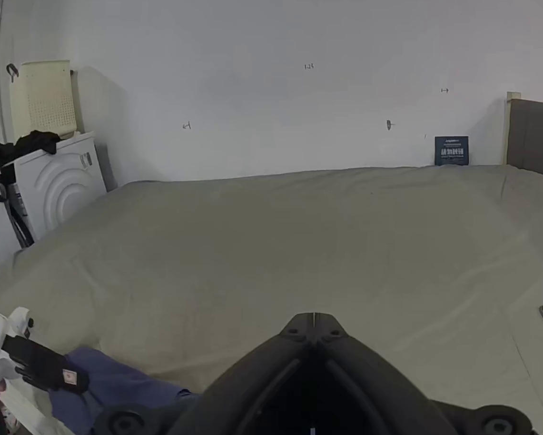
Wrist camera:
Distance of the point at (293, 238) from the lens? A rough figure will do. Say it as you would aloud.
Six hundred forty-seven millimetres
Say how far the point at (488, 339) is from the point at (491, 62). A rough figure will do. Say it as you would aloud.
One thousand two hundred thirty-six millimetres
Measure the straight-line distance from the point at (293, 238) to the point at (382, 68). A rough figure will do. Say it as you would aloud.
Eight hundred sixty-six millimetres
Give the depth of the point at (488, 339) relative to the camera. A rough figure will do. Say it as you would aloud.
Two hundred eighty-three millimetres
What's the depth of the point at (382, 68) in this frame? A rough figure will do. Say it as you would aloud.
Nine hundred seventy-two millimetres
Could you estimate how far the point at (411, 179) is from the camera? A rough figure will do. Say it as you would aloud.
Eight hundred eighty-four millimetres
